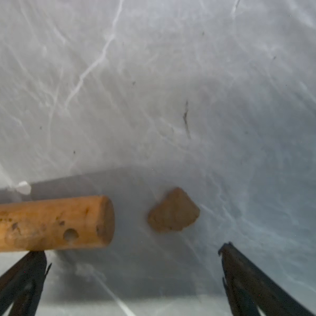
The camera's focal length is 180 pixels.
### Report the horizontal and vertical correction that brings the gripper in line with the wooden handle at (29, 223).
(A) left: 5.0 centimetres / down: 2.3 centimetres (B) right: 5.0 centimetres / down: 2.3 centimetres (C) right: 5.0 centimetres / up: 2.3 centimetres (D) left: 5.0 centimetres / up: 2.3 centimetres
(D)

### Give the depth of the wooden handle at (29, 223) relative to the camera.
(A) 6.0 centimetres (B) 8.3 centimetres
(B)

